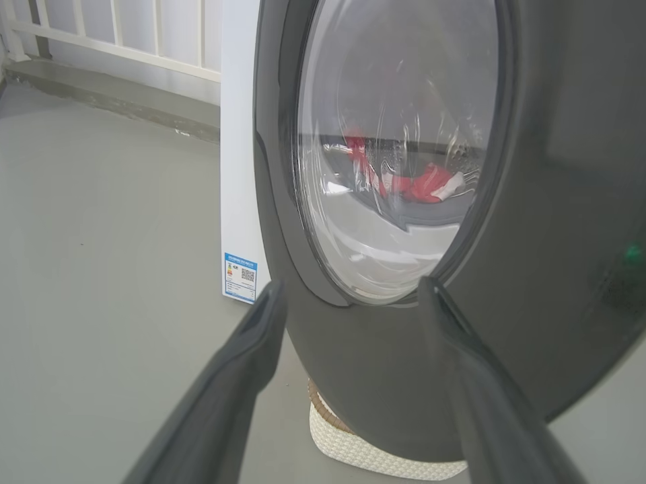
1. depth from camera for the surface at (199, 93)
43.9 inches.
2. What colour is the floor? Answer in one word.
Grey
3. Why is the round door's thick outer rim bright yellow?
It isn't yellow; it's dark grey.
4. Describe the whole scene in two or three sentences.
A large, dark-rimmed round door with a clear window stands open in front of a white appliance that looks like a front-loading washing machine, with a blue-and-white sticker low on its side. Something red and white shows through the window, and part of a woven white item with a brown edge sits on the floor below. Two dark gripper fingers reach in from the bottom, and a white railing is at the top left.
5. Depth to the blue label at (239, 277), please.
25.7 inches.
